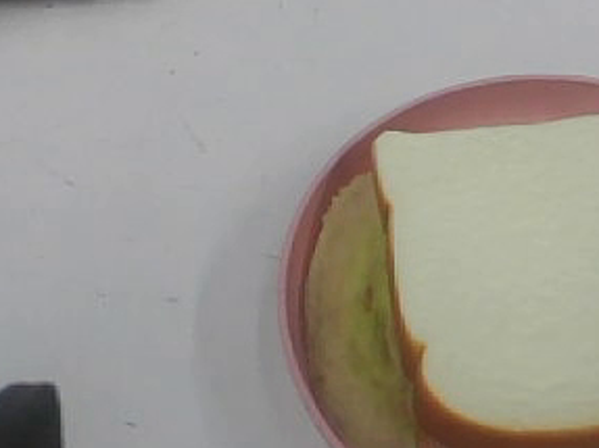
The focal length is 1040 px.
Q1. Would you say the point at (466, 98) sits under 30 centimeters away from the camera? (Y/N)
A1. N

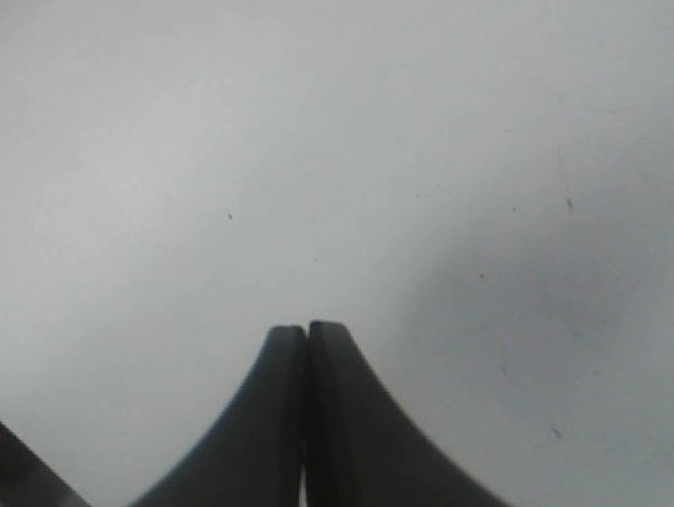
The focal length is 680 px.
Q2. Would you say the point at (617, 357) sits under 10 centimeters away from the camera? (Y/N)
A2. N

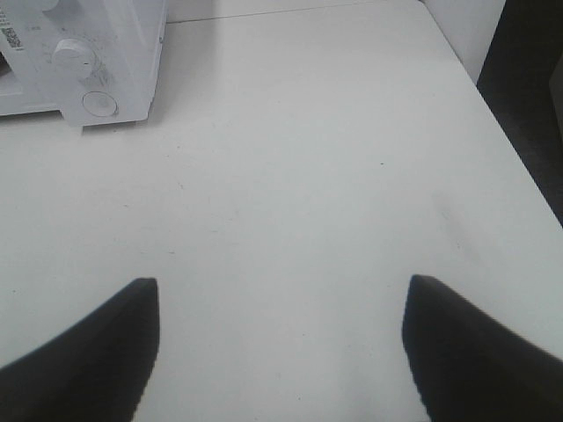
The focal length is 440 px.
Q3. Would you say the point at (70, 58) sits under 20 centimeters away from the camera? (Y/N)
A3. N

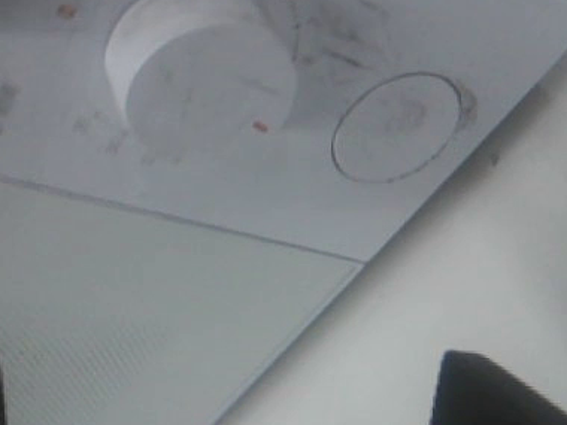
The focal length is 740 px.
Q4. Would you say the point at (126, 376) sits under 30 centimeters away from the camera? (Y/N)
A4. Y

